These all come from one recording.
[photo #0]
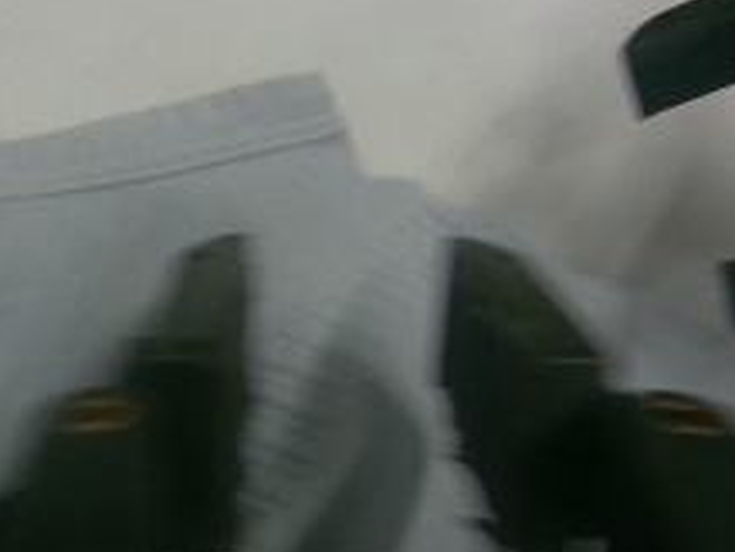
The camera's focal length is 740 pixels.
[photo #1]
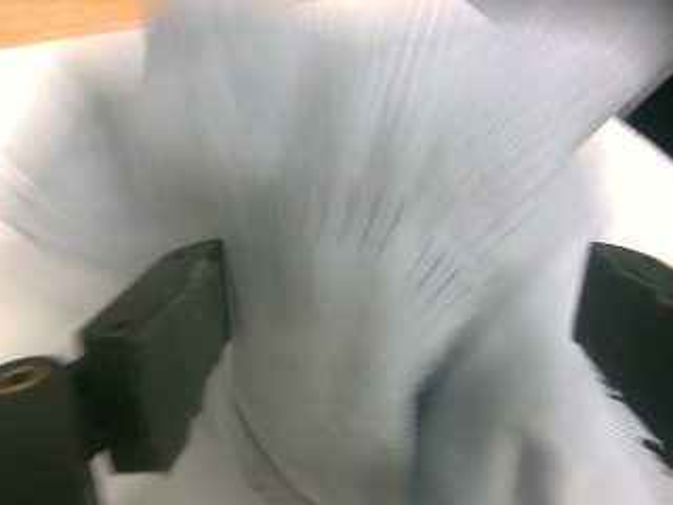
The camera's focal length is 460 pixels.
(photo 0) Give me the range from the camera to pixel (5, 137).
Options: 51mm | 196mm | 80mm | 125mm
196mm
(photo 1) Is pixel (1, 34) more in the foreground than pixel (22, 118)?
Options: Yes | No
No
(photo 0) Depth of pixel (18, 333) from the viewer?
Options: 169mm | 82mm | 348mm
169mm
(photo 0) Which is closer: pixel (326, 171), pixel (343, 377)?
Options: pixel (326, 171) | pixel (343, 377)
pixel (343, 377)
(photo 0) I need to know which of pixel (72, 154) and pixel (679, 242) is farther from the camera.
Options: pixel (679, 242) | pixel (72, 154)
pixel (679, 242)
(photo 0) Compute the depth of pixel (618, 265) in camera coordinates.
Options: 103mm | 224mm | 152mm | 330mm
224mm
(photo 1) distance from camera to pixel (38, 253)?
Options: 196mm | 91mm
196mm
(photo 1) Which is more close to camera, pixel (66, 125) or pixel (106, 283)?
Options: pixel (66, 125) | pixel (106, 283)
pixel (106, 283)
